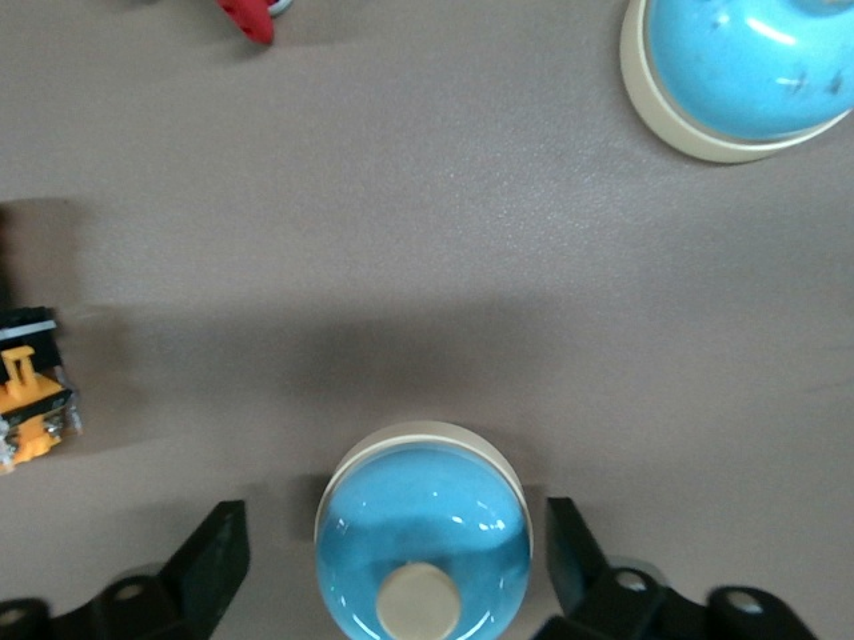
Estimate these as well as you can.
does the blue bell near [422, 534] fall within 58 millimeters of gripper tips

yes

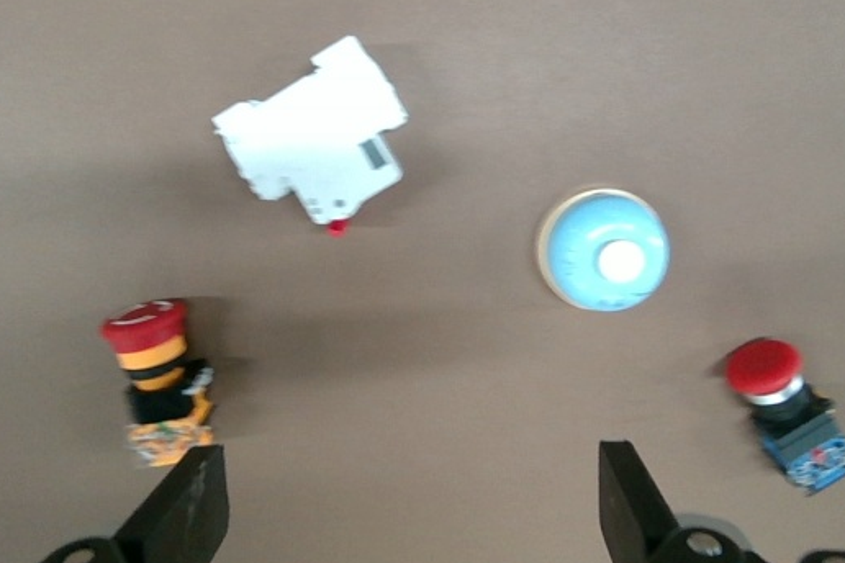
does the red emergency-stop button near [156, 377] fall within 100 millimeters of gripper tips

no

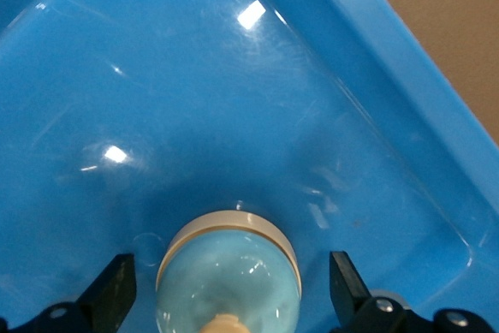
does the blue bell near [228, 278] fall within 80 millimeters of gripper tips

yes

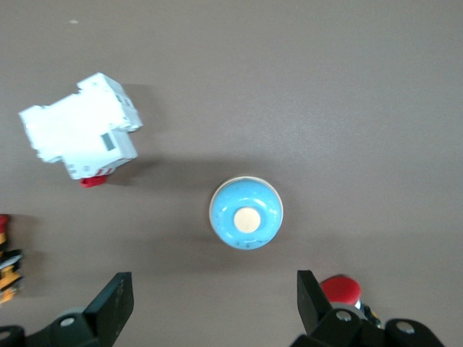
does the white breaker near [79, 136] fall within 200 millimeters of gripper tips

yes

